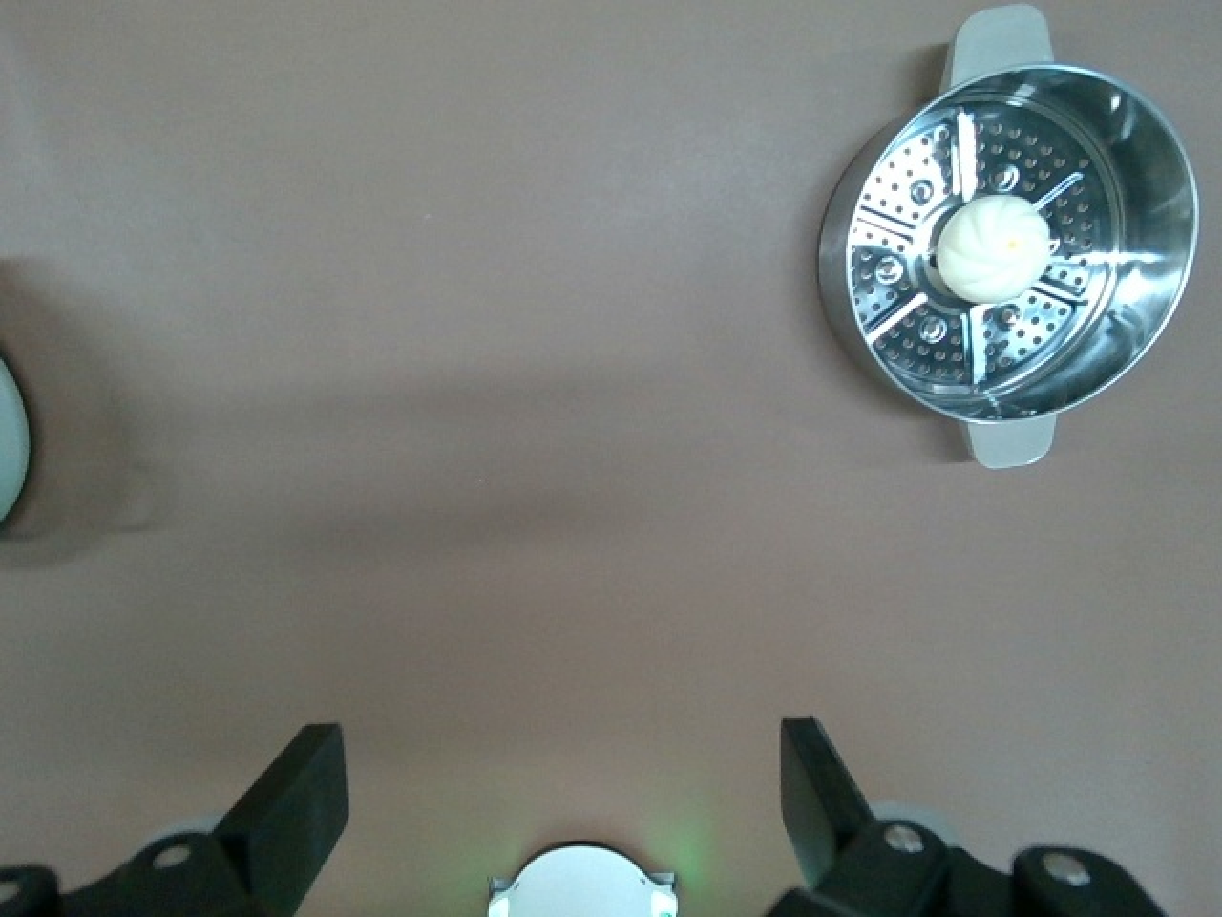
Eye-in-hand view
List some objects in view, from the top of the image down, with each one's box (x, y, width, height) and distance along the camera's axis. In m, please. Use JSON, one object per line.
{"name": "metal steamer pot", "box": [819, 6, 378, 462], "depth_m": 0.526}
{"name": "white egg", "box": [936, 195, 114, 109], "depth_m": 0.527}
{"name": "pale green round object", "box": [0, 359, 31, 164], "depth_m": 0.578}

